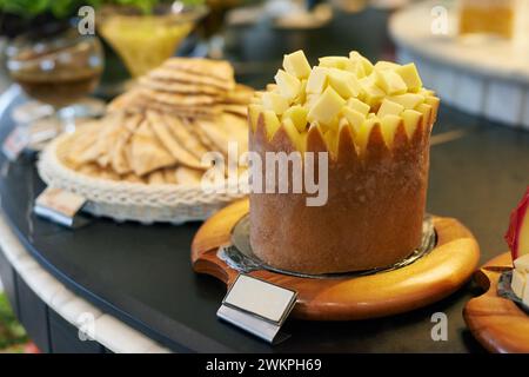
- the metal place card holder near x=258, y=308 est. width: 7 cm
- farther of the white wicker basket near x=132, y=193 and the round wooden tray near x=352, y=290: The white wicker basket
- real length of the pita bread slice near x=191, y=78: 13 cm
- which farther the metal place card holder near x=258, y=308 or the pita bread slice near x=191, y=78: The pita bread slice
